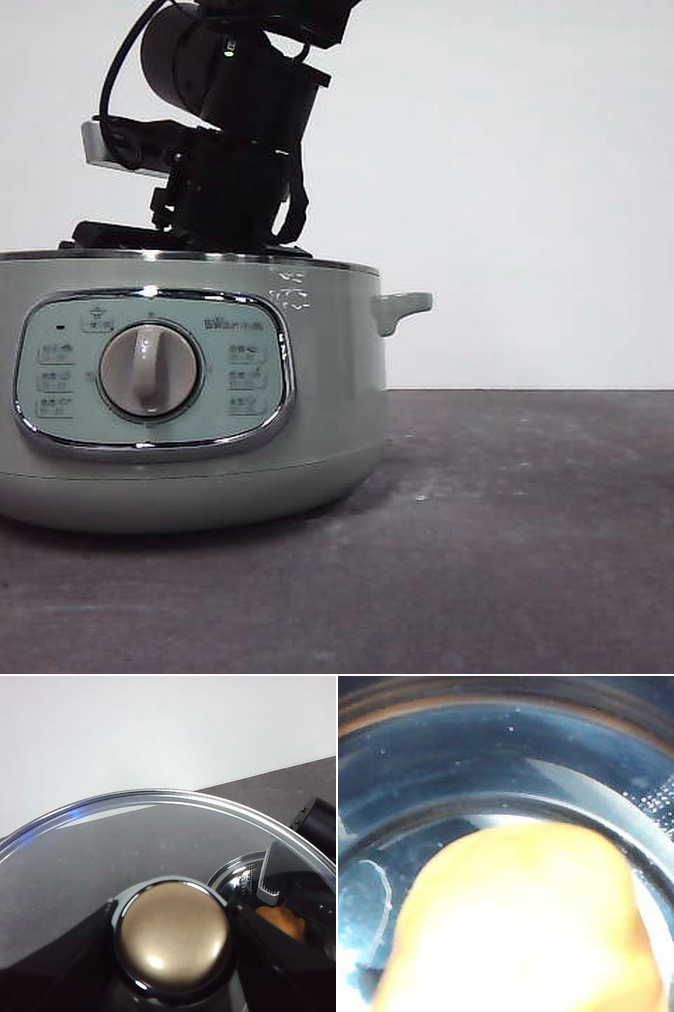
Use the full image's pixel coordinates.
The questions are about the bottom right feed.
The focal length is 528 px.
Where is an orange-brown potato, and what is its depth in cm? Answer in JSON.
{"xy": [516, 991], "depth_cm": 9.2}
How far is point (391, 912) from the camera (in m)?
0.164
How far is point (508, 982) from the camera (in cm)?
9.3
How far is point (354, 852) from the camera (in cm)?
16.6
